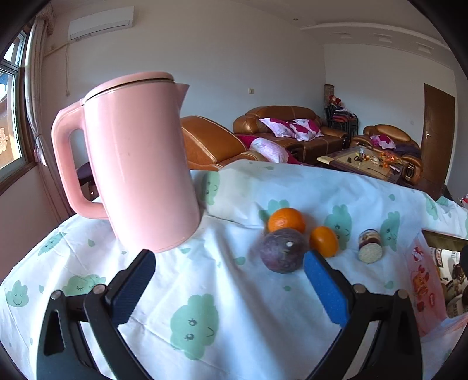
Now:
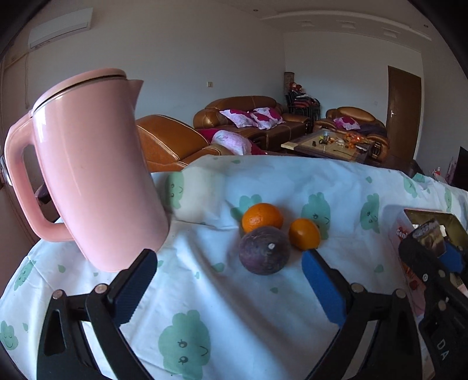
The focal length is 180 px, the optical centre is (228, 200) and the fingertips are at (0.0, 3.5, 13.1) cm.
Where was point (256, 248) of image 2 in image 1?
[276, 246]
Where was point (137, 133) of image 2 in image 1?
[180, 130]
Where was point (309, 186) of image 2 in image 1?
[335, 198]
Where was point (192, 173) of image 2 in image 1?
[227, 174]
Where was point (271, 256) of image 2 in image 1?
[288, 254]
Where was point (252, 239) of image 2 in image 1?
[273, 237]
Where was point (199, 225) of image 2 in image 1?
[229, 221]
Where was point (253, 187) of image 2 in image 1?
[282, 192]
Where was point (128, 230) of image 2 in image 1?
[162, 217]
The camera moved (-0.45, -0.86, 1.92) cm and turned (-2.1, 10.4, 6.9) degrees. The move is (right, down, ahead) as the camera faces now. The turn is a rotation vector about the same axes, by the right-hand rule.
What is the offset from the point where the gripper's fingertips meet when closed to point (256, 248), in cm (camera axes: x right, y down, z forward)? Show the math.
Same point in image 1: (276, 246)
Lens distortion: small
Without the rotation = (276, 246) rotated by (2.1, -10.4, -6.9) degrees = (247, 234)
Parallax in y = 234 - 248 = -14 px
Pixels from centre = 234 - 200 = 34 px
Depth = (focal length * move down - pixels from centre * move ahead) / parallax = (180 * (-0.86) - 34 * 1.92) / (-14) = (-154.8 - 65.28) / (-14) = -220.08 / (-14) = 15.7 cm
Right of the camera: about 2.5 cm
Down from the camera: about 4.4 cm
From the fingertips = (right, down, depth) - fingertips = (2.5, 4.4, 15.7) - (0.0, 3.5, 13.1) = (2.5, 0.9, 2.6) cm
Between the fingers? no
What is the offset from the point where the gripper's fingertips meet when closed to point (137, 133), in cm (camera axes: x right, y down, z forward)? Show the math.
Same point in image 1: (180, 130)
Lens distortion: too large to triangulate
Depth: about 17.3 cm
Right of the camera: about -10.3 cm
Down from the camera: about -7.5 cm
From the fingertips = (right, down, depth) - fingertips = (-10.3, -7.5, 17.3) - (0.0, 3.5, 13.1) = (-10.3, -11.0, 4.2) cm
Between the fingers? no
